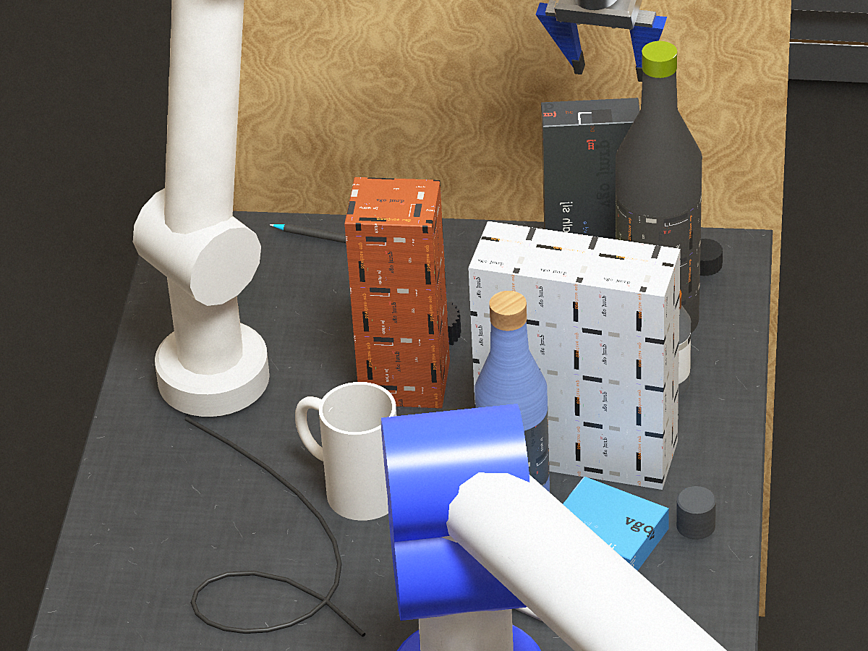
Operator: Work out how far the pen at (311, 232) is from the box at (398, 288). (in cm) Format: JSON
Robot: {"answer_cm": 29}
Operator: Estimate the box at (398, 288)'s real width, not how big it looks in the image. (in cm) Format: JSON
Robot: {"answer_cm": 9}
